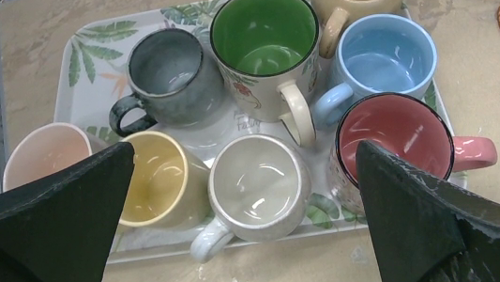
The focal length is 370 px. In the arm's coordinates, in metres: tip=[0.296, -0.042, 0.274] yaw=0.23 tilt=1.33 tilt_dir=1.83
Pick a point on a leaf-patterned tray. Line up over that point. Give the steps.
Leaf-patterned tray: pixel (93, 81)
Spot straight below the gripper: (279, 217)
Offset right in the picture ≈ -0.246 m
Offset up in the picture ≈ 0.188 m
Picture right, in the arm's axes = (cos(yaw), sin(yaw)) = (cos(0.23), sin(0.23)) = (0.974, 0.228)
Picture up, in the arm's axes = (-sin(yaw), cos(yaw)) = (-0.228, 0.974)
Move = offset right × picture right + offset up × picture up = -0.246 × (0.974, 0.228) + 0.188 × (-0.228, 0.974) = (-0.282, 0.127) m
Goal = tip + move = (0.296, -0.042) + (-0.282, 0.127) = (0.014, 0.085) m
Length of the move = √((-0.282)² + 0.127²) = 0.309 m
Already lined up (within 0.02 m)? 0.309 ≥ 0.02, so no
